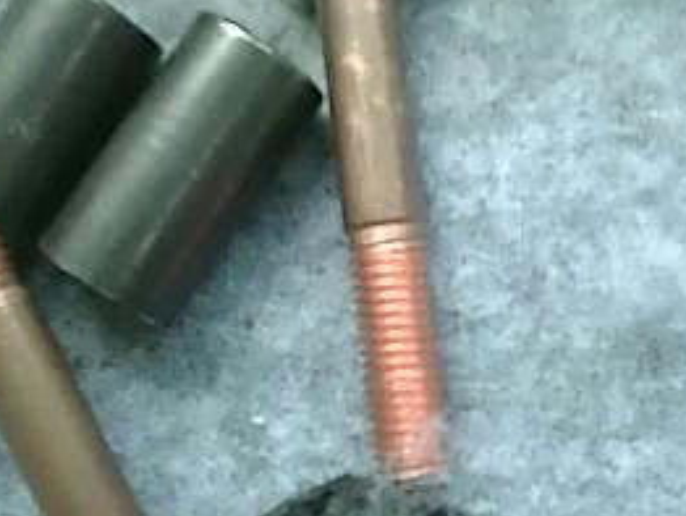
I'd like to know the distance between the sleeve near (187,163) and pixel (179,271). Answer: About 1.3 cm
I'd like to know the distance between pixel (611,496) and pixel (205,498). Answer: About 4.9 cm
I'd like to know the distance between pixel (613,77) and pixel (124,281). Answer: About 6.3 cm
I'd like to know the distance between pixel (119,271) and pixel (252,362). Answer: About 2.0 cm
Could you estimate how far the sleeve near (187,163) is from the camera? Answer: About 13.9 cm
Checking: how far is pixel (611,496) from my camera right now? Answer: About 13.5 cm
